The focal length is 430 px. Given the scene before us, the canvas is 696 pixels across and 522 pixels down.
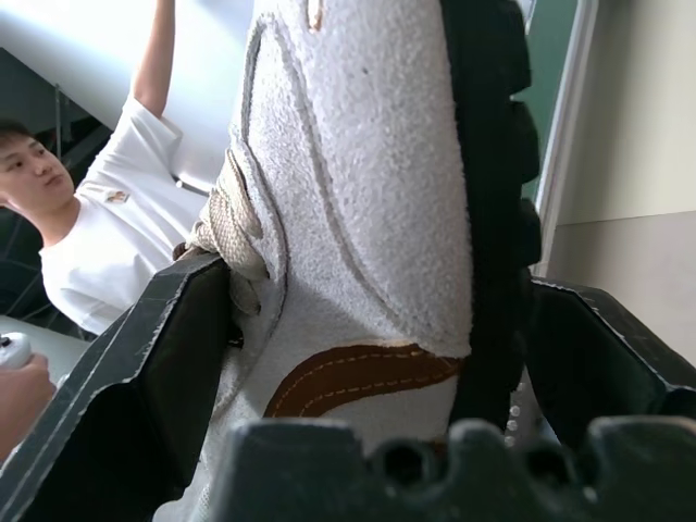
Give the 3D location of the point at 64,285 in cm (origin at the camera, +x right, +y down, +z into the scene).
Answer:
(-59.8, 6.0, 90.3)

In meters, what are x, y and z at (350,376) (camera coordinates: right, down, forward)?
(0.001, 0.022, 0.080)

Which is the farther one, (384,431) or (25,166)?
(25,166)

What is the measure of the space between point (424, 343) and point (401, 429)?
0.021 metres

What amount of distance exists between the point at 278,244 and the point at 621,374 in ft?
0.189

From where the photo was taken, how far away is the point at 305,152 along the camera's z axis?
0.074 meters

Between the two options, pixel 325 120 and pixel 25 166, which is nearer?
pixel 325 120

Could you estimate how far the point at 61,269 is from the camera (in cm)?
90.5

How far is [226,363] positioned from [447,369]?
46 millimetres

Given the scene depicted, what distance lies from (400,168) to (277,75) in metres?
0.028

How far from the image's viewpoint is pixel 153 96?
94.8 cm

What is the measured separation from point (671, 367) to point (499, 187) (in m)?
0.036

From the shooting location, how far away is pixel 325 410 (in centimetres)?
8.6

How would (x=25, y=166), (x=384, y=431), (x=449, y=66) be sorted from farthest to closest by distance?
(x=25, y=166) > (x=384, y=431) > (x=449, y=66)

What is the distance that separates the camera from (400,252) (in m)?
0.069

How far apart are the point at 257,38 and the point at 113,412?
0.064 meters

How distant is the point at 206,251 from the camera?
0.095m

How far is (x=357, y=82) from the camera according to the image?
0.215 feet

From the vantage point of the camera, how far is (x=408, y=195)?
0.066 meters

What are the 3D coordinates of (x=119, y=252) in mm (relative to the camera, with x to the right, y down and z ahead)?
(-484, -10, 912)

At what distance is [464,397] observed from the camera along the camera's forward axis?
0.254ft

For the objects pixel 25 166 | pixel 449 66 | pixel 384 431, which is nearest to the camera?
pixel 449 66

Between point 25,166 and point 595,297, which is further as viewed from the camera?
point 25,166
